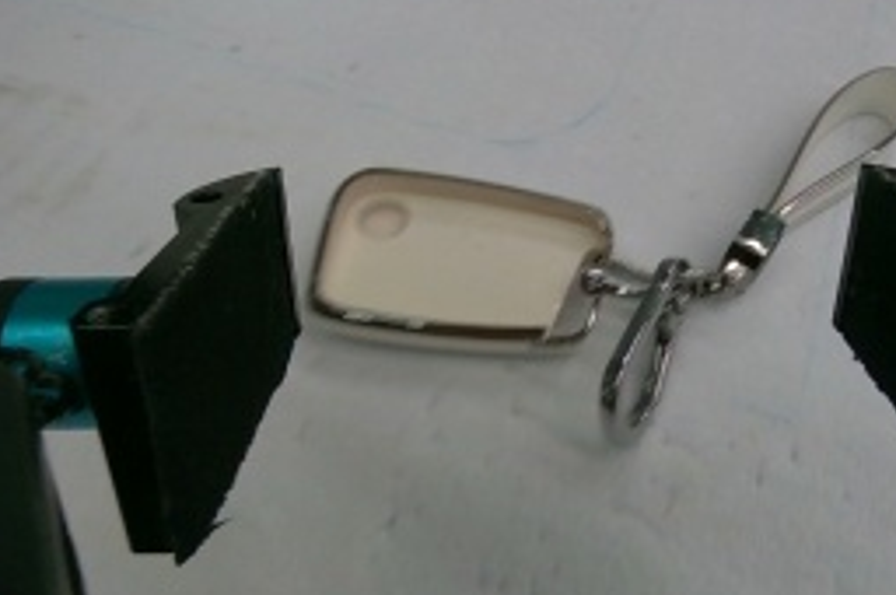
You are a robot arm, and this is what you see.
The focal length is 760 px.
By my estimate, the carabiner is 16.4cm from the camera.
Along the camera's viewing axis, the cream key fob is 17.5cm out.
In the real scene, the carabiner at pixel x=642, y=344 and the cream key fob at pixel x=456, y=264 are separated by 4.5cm, point to point.
Lengthwise, the cream key fob comes in at around 5.9cm.
